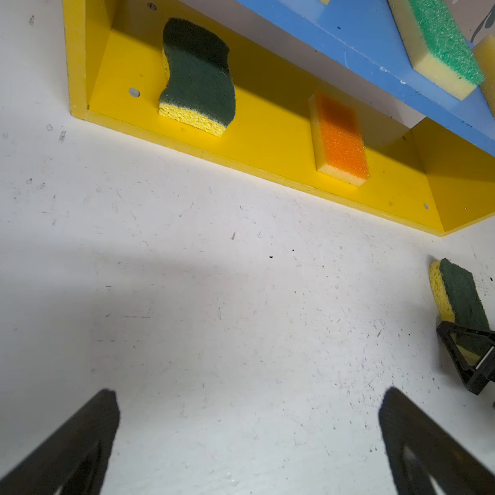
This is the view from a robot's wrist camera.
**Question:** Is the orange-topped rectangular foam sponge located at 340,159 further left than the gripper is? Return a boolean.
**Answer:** False

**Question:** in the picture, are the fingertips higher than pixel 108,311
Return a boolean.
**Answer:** False

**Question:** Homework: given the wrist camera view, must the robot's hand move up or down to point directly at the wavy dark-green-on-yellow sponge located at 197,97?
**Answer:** up

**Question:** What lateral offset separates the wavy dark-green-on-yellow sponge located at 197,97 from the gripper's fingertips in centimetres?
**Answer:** 4.2 to the left

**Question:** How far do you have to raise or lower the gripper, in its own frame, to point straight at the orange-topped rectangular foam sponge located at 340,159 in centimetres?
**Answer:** 2.1 up

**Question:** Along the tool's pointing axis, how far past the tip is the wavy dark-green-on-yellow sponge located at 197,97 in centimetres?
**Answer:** 22.5

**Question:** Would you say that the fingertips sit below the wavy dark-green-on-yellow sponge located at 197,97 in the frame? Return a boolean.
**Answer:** True

